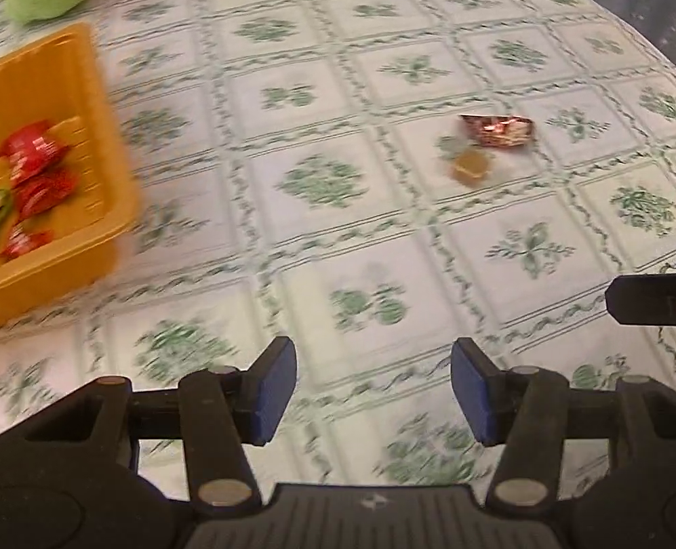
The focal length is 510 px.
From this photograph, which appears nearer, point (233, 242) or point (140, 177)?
point (233, 242)

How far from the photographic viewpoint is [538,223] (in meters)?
0.292

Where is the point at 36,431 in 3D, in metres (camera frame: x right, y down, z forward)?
(-0.053, 0.028, 0.074)

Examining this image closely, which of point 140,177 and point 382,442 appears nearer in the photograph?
point 382,442

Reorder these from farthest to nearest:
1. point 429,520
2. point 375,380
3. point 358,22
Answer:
point 358,22 → point 375,380 → point 429,520

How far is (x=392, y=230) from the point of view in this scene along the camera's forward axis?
0.290 meters

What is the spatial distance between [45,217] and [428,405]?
0.264 meters

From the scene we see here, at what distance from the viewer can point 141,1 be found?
1.411 ft

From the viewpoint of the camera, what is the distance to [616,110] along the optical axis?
34.7cm

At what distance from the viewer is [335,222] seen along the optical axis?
29.4cm

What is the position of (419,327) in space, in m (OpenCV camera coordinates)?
(0.042, 0.028, 0.260)

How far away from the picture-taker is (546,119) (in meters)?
0.339

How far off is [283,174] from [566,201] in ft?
0.600

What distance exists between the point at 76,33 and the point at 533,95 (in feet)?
1.147

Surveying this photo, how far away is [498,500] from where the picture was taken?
0.061 meters

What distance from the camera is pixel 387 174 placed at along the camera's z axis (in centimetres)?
31.2

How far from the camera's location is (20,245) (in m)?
0.263

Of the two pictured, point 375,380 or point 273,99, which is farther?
point 273,99

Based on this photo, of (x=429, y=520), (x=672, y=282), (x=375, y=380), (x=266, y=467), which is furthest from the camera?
(x=375, y=380)

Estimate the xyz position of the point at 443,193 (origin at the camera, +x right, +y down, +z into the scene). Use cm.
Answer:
(6.4, -5.0, 30.4)

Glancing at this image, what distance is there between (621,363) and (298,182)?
219 mm

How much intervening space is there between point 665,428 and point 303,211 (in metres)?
0.246
